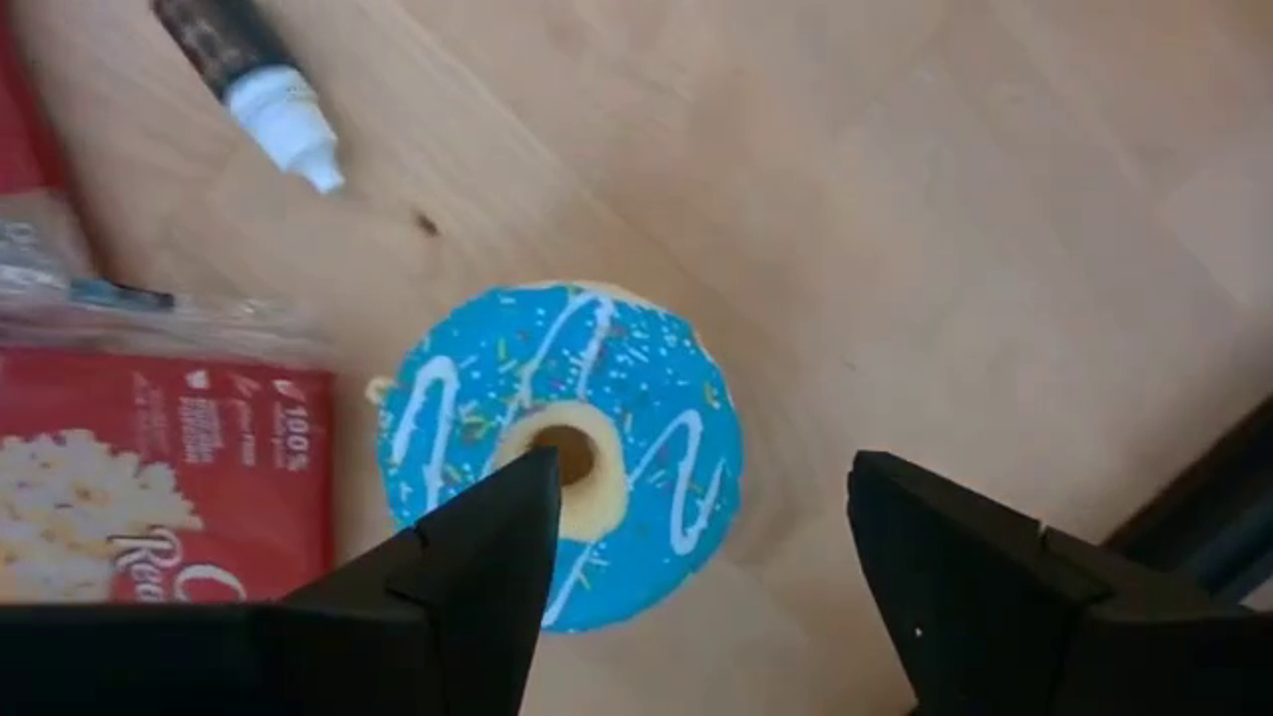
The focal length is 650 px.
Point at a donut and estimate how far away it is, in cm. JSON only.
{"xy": [559, 364], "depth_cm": 12.9}
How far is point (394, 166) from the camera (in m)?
0.16
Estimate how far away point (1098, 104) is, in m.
0.16
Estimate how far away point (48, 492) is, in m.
0.15
